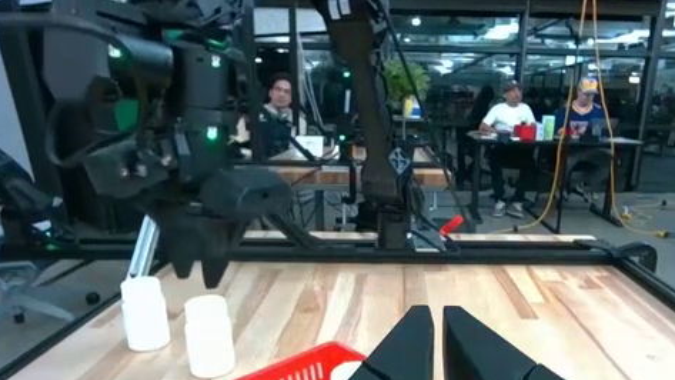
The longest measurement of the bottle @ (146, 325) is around 7.6 centimetres.
